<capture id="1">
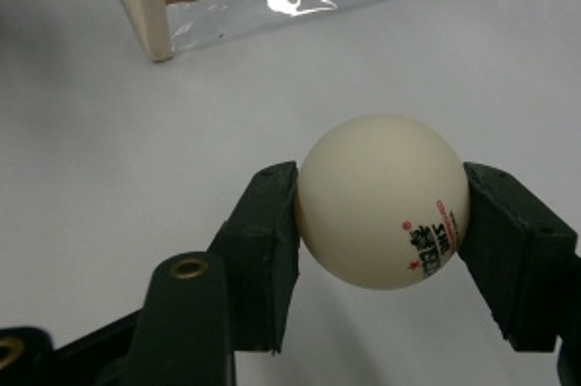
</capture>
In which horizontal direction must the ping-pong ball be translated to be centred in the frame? Left.
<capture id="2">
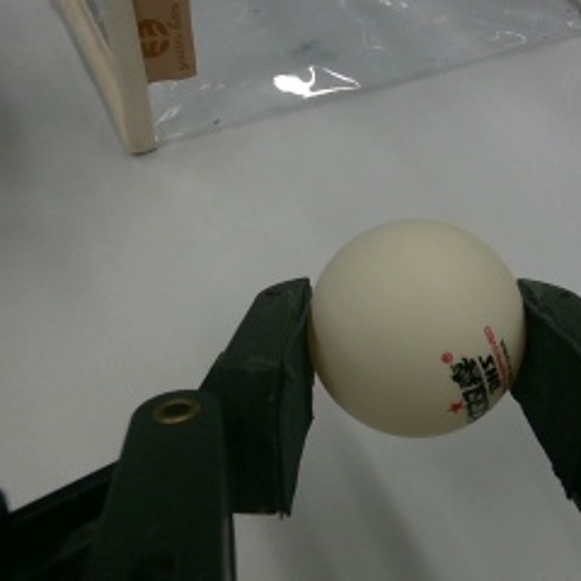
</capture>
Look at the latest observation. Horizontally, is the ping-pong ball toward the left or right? Right.
